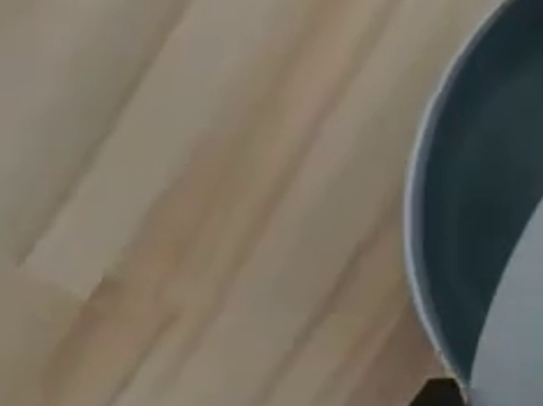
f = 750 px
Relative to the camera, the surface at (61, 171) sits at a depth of 256 mm.
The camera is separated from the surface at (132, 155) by 257 mm.
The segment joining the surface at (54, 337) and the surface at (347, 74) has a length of 130 mm.
